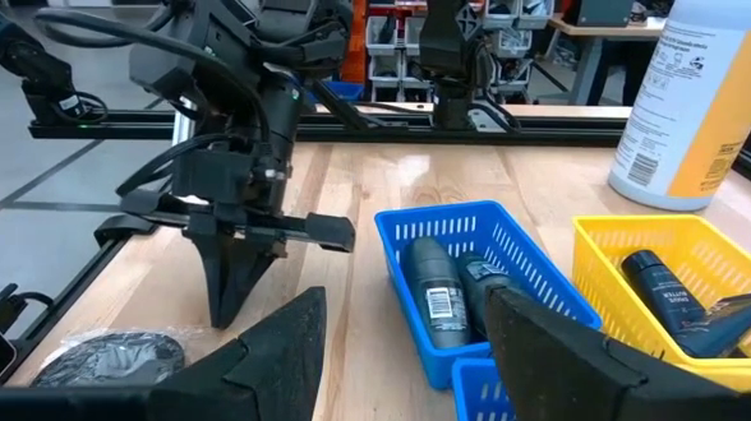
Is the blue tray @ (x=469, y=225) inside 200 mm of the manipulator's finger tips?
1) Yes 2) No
2)
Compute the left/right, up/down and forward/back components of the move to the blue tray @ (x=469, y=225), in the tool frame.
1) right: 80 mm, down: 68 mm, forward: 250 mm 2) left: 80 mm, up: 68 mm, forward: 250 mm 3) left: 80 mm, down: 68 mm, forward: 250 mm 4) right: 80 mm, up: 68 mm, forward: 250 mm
1)
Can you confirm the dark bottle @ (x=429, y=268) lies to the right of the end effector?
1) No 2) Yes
2)
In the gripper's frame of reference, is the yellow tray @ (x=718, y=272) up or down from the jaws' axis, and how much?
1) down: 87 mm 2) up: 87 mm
1)
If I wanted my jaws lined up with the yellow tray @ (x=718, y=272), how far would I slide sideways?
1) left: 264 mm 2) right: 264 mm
2)
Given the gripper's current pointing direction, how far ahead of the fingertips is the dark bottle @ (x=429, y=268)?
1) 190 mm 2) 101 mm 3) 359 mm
1)
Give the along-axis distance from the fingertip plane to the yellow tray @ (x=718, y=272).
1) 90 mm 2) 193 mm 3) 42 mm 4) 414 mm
2)
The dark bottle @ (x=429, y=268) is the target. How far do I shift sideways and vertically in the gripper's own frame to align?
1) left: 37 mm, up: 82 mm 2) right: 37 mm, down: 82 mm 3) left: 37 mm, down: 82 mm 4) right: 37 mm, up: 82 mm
2)
